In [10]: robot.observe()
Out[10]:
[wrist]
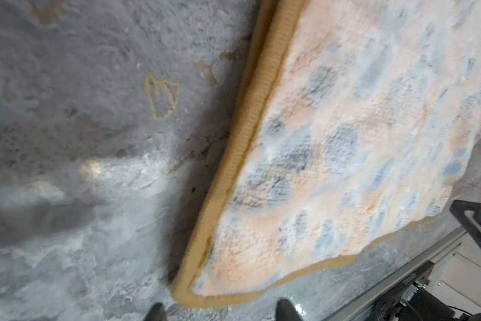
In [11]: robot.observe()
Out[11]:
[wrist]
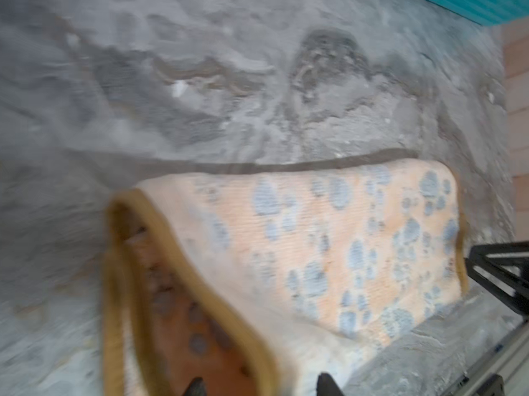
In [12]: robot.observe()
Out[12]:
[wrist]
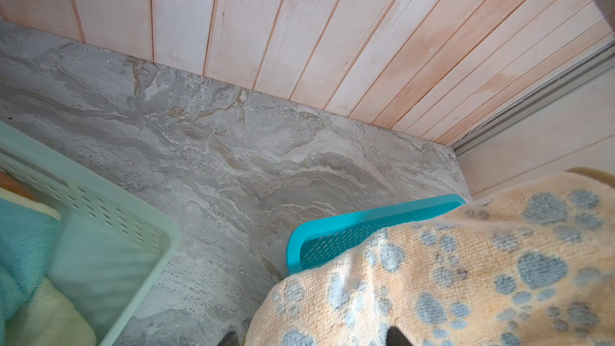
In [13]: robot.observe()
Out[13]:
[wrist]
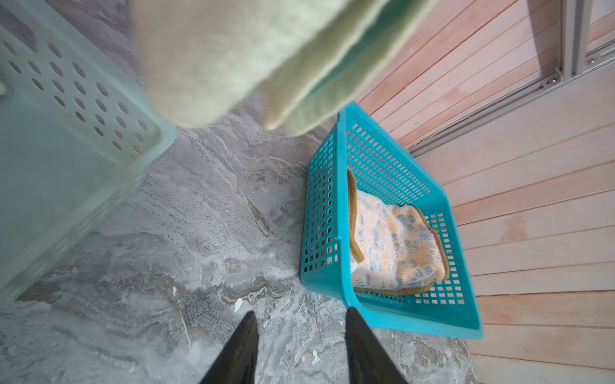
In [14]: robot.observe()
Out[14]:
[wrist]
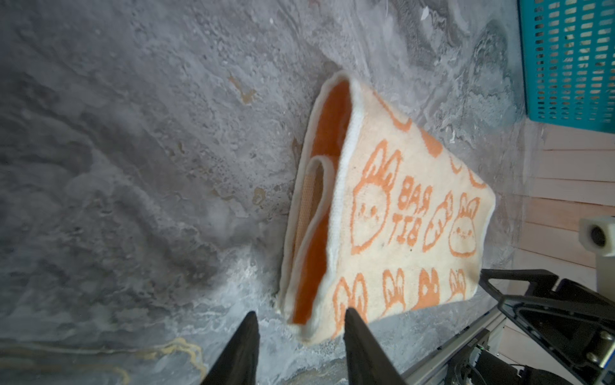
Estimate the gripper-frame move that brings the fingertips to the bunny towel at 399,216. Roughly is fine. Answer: To bring the fingertips to the bunny towel at 399,216, the gripper must move 7 centimetres to the right, 1 centimetre up and 7 centimetres forward.
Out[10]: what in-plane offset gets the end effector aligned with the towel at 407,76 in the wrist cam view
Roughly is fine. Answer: Before approaching the towel at 407,76, the arm must first move 11 centimetres to the right and 4 centimetres up.
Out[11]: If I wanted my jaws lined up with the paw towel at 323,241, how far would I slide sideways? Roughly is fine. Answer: Seen from the wrist camera, the paw towel at 323,241 is offset from the fingertips by 5 centimetres to the right.
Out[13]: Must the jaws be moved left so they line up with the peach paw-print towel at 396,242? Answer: no
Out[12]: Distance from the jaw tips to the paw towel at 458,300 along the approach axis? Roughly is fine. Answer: Ignoring sideways offset, the paw towel at 458,300 is ahead of the fingertips along the tool axis by 9 centimetres.
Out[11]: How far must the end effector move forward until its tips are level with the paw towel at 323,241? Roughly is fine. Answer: Depth-wise, along the approach, the paw towel at 323,241 lies in front of the fingers by 14 centimetres.
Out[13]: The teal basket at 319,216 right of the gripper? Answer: yes
